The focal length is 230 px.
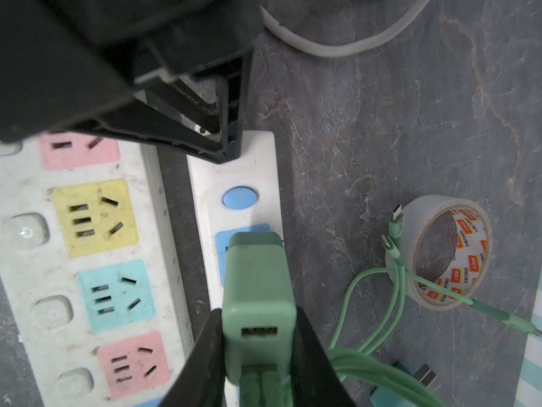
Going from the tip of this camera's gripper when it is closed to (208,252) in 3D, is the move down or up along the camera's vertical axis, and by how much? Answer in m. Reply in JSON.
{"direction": "up", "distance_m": 0.021}

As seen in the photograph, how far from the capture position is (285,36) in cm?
15.1

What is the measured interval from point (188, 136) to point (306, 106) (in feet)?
0.334

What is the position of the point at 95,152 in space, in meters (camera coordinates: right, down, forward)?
(-0.088, -0.024, 0.108)

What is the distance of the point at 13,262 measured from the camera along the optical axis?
0.106 meters

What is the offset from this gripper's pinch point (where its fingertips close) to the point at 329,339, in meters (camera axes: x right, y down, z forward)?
(0.057, 0.065, 0.113)

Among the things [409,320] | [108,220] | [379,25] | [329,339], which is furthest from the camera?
[409,320]

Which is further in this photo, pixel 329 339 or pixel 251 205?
pixel 329 339

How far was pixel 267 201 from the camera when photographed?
0.140 m

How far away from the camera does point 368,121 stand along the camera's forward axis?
0.184 meters

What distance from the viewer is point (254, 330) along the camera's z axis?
0.277 feet

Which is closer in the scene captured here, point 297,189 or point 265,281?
point 265,281

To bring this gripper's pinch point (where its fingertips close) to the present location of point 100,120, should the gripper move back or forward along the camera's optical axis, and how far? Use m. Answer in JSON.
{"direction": "back", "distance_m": 0.030}

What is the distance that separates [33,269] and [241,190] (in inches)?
4.43

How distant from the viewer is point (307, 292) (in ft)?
0.638

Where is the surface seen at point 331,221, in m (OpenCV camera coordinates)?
(0.049, 0.013, 0.190)

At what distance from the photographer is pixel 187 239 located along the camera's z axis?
156mm

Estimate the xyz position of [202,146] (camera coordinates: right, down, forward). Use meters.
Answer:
(-0.031, -0.024, 0.101)

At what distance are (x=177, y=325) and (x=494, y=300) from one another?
1.080ft

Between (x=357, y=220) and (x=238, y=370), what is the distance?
147 mm

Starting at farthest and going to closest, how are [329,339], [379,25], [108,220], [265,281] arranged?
1. [329,339]
2. [379,25]
3. [108,220]
4. [265,281]

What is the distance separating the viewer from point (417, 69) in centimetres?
18.8

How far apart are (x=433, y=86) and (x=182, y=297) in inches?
9.79

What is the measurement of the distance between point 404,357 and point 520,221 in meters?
0.181

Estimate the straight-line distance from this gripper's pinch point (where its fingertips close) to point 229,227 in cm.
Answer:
5.6

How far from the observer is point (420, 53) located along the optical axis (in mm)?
186

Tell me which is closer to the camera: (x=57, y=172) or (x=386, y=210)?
(x=57, y=172)
